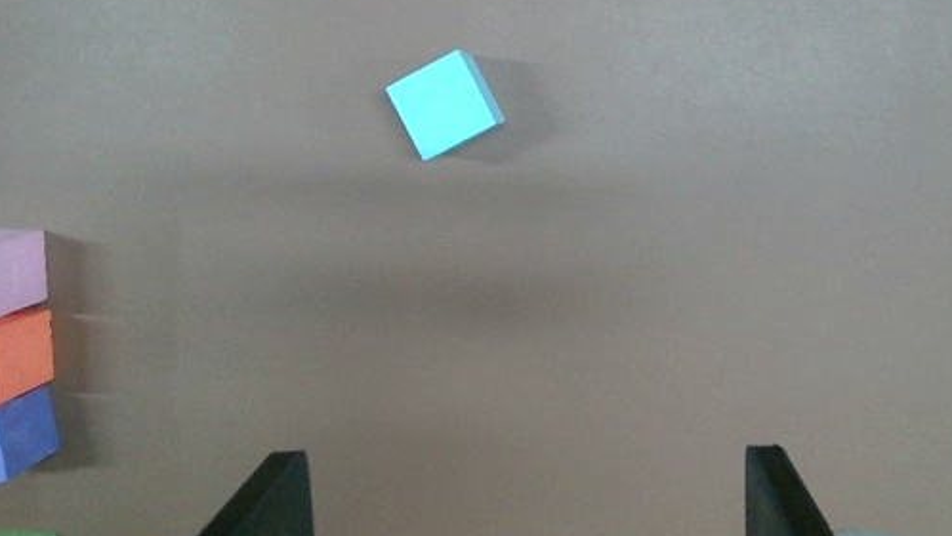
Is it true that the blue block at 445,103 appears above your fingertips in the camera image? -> yes
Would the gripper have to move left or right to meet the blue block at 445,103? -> left
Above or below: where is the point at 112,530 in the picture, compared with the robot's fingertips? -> below
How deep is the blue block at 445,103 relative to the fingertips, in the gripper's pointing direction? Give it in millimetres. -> roughly 368 mm
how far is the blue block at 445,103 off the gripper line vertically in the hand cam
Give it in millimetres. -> 77 mm up
